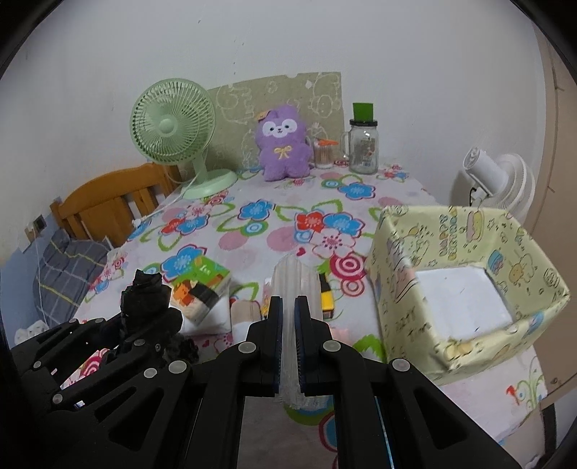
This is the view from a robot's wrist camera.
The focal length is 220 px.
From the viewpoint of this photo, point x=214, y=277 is 0.232 meters away.
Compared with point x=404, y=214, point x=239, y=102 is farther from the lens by 0.350 meters.
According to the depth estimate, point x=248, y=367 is 0.070 meters from the camera.
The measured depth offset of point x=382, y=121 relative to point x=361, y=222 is 0.196 meters.
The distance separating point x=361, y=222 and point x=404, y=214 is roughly 0.163 meters.
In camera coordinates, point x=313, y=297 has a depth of 0.146 meters.
